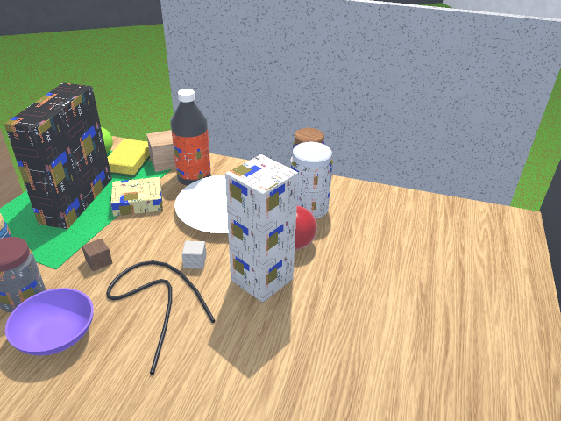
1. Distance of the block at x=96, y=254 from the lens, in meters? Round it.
0.80 metres
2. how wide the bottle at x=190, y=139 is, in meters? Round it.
0.07 metres
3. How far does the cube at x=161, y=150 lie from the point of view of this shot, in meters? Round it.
1.03 metres
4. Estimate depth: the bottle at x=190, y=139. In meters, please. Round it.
0.95 metres
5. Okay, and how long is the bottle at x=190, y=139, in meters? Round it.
0.18 metres
